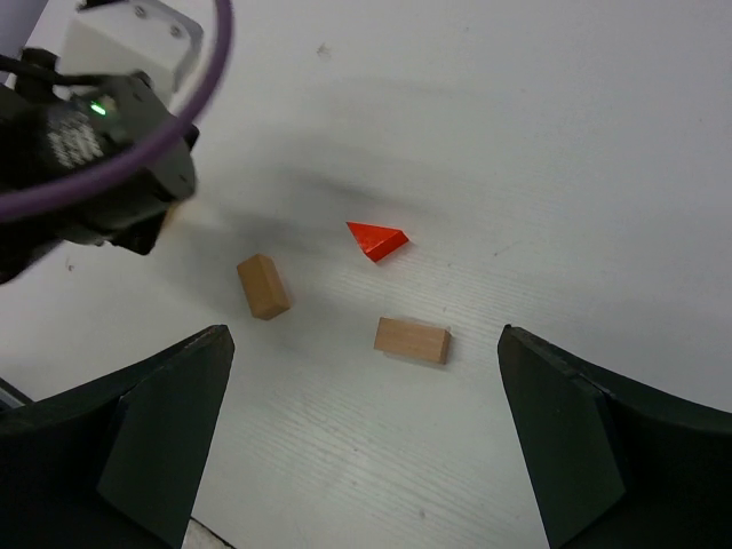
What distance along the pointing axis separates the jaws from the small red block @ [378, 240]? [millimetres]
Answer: 165 millimetres.
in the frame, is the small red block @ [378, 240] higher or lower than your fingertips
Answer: Higher.
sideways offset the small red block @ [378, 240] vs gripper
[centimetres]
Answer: 1.1 centimetres right.
